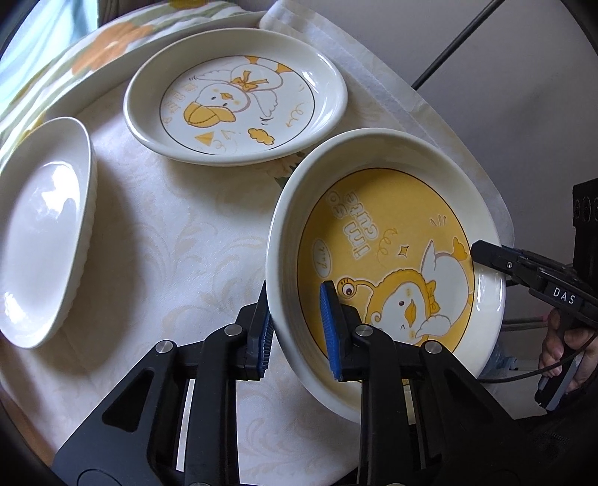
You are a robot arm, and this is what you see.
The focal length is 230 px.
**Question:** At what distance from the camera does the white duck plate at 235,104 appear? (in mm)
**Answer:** 162 mm.

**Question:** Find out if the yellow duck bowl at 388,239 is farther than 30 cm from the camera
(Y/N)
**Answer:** N.

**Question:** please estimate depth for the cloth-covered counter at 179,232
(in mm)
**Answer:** 128 mm.

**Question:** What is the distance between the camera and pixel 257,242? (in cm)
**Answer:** 14 cm.

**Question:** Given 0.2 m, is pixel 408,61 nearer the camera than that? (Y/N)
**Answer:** N.

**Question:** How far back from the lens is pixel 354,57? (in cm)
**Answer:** 16 cm.

